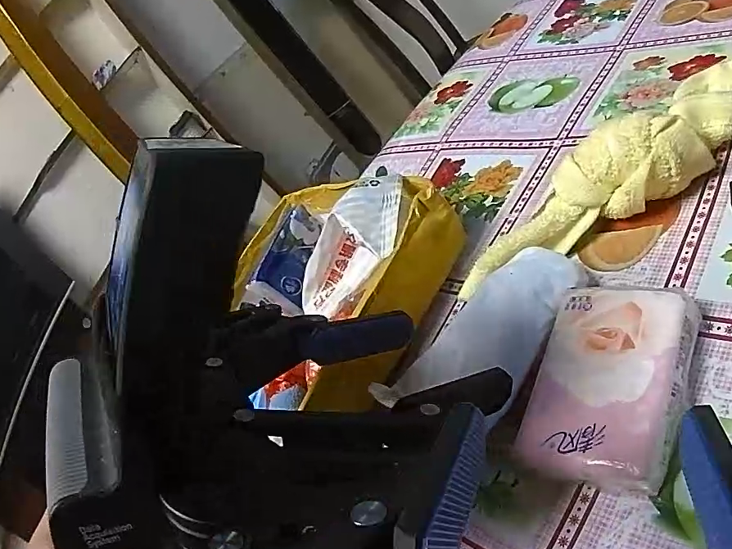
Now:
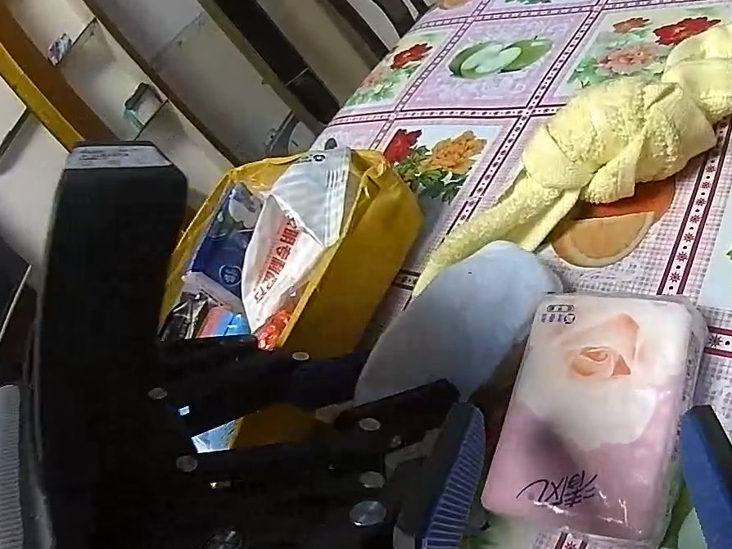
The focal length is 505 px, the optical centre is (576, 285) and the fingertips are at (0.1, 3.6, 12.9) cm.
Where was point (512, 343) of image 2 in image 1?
[541, 329]
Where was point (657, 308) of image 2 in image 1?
[657, 297]
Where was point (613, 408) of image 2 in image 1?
[620, 375]
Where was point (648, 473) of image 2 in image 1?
[647, 423]
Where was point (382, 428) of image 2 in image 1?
[440, 412]
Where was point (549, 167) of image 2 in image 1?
[574, 188]
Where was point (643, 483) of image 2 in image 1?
[643, 431]
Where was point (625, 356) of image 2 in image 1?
[630, 334]
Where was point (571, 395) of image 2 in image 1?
[587, 365]
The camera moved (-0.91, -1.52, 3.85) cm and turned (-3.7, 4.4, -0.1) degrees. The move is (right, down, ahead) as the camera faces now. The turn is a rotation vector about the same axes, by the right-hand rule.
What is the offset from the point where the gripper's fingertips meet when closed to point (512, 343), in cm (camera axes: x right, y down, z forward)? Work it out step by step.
In image 1: (541, 329)
Lens distortion: small
Without the rotation = (541, 329) rotated by (3.7, -4.4, 0.1) degrees = (502, 296)
Disparity in y = 296 − 343 = -47 px
Pixels from centre = 296 − 285 = 11 px
Depth = (focal length × move down − pixels from centre × move ahead) ÷ disparity = (505 × (-1.52) − 11 × 3.85) ÷ (-47) = (-767.6 − 42.35) ÷ (-47) = -809.95 ÷ (-47) = 17.2 cm
Right of the camera = (x − centre x) × depth ÷ focal length = (512 − 576) × 17.2 ÷ 505 = -2.2 cm
Down from the camera = (y − centre y) × depth ÷ focal length = (343 − 285) × 17.2 ÷ 505 = 2.0 cm
From the fingertips = (right, down, depth) − fingertips = (-2.2, 2.0, 17.2) − (0.1, 3.6, 12.9) = (-2.3, -1.6, 4.3) cm
Between the fingers? no
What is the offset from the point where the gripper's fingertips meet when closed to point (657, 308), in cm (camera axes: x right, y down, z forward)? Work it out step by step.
In image 1: (657, 297)
Lens distortion: small
Without the rotation = (657, 297) rotated by (3.7, -4.4, 0.1) degrees = (618, 265)
Disparity in y = 265 − 308 = -43 px
Pixels from centre = 265 − 285 = -20 px
Depth = (focal length × move down − pixels from centre × move ahead) ÷ disparity = (505 × (-1.52) − (-20) × 3.85) ÷ (-43) = (-767.6 − (-77)) ÷ (-43) = -690.6 ÷ (-43) = 16.1 cm
Right of the camera = (x − centre x) × depth ÷ focal length = (657 − 576) × 16.1 ÷ 505 = 2.6 cm
Down from the camera = (y − centre y) × depth ÷ focal length = (308 − 285) × 16.1 ÷ 505 = 0.7 cm
From the fingertips = (right, down, depth) − fingertips = (2.6, 0.7, 16.1) − (0.1, 3.6, 12.9) = (2.5, -2.9, 3.2) cm
Between the fingers? no
